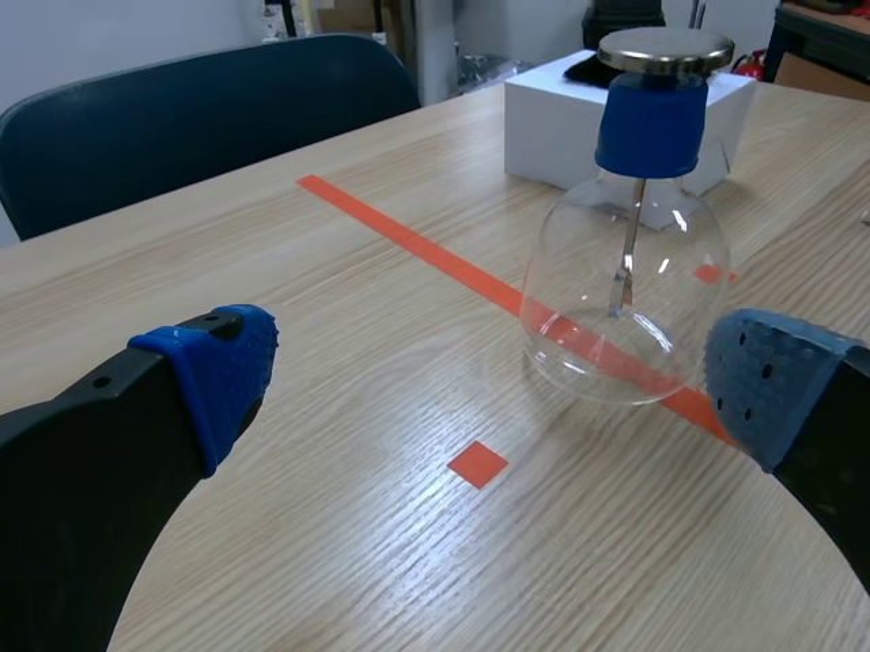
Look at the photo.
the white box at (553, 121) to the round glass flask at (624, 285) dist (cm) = 24.2
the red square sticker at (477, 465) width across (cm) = 1.7
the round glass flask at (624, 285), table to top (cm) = 15.3
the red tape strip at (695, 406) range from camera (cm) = 25.9
